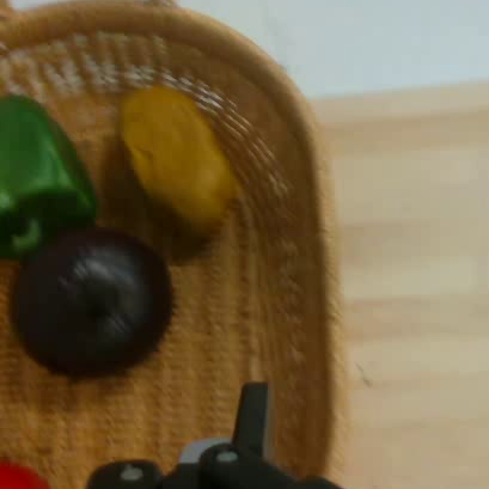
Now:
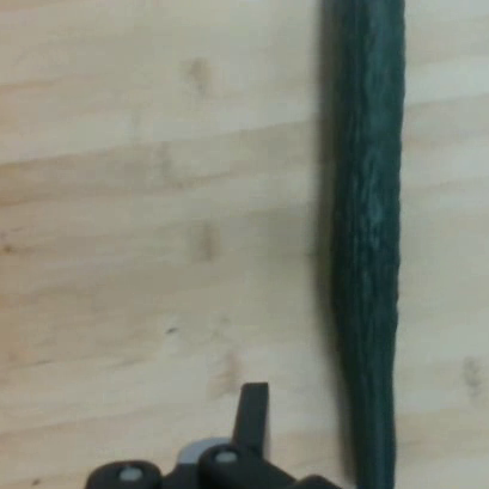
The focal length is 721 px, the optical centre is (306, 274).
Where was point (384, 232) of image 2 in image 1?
out of view
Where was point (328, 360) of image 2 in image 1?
out of view
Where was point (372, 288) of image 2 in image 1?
out of view
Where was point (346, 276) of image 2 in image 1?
out of view
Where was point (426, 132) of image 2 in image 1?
out of view
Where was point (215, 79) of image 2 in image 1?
out of view
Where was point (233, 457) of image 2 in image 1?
on the gripper
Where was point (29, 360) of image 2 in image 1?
out of view
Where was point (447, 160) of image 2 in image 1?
out of view
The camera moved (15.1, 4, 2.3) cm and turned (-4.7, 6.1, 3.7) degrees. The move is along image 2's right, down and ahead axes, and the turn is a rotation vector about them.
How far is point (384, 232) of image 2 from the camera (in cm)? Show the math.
Same point in image 1: out of view, so can't triangulate
Estimated depth ≈ 35.8 cm
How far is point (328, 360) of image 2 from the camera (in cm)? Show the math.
Same point in image 1: out of view, so can't triangulate
Estimated depth ≈ 37.5 cm
